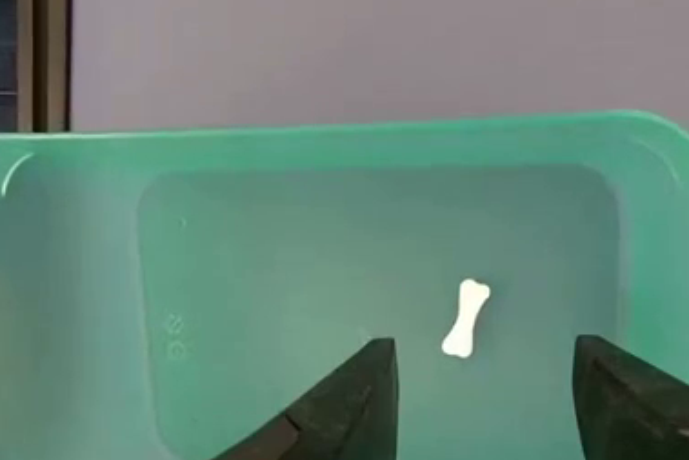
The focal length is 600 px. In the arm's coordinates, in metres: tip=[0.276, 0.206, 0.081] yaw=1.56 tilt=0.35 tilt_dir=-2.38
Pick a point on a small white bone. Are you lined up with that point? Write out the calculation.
Small white bone: at (473, 291)
Where the gripper would land: (523, 306)
Gap right in the image: about -0.016 m
Gap up in the image: about 0.005 m
Image right, in the arm's axes = (cos(yaw), sin(yaw)) = (cos(1.56), sin(1.56)) = (0.011, 1.000)
Image up, in the arm's axes = (-sin(yaw), cos(yaw)) = (-1.000, 0.011)
Move = gap right * image right + gap up * image up = -0.016 * (0.011, 1.000) + 0.005 * (-1.000, 0.011) = (-0.005, -0.016) m
Goal = tip + move = (0.276, 0.206) + (-0.005, -0.016) = (0.271, 0.190) m
Length of the move = sqrt((-0.005)^2 + (-0.016)^2) = 0.017 m
Lined up (within 0.02 m)? 0.017 < 0.02, so yes
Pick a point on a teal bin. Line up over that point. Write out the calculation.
Teal bin: at (173, 266)
Where the gripper would land: (523, 306)
Gap right in the image: about -0.124 m
Gap up in the image: about 0.011 m
Image right, in the arm's axes = (cos(yaw), sin(yaw)) = (cos(1.56), sin(1.56)) = (0.011, 1.000)
Image up, in the arm's axes = (-sin(yaw), cos(yaw)) = (-1.000, 0.011)
Move = gap right * image right + gap up * image up = -0.124 * (0.011, 1.000) + 0.011 * (-1.000, 0.011) = (-0.012, -0.124) m
Goal = tip + move = (0.276, 0.206) + (-0.012, -0.124) = (0.264, 0.082) m
Length of the move = sqrt((-0.012)^2 + (-0.124)^2) = 0.125 m
Lined up before moving (within 0.02 m)? 0.125 >= 0.02, so no
